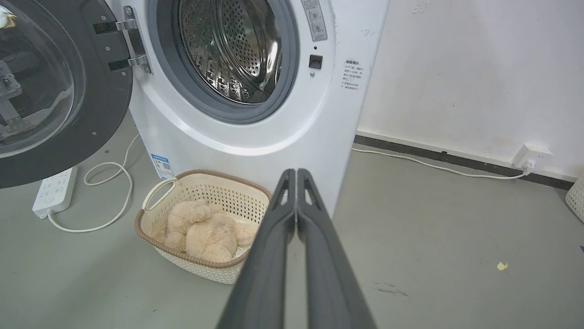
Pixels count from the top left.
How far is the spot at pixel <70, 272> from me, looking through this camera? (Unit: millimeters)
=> 558mm
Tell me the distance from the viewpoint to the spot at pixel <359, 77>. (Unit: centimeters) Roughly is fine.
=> 37cm
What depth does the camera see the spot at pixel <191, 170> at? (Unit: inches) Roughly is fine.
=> 25in
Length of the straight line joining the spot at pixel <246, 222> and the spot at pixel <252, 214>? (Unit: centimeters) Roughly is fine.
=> 3cm
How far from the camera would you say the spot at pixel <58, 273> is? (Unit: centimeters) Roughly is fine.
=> 55cm
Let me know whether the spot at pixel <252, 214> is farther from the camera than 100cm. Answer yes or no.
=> no
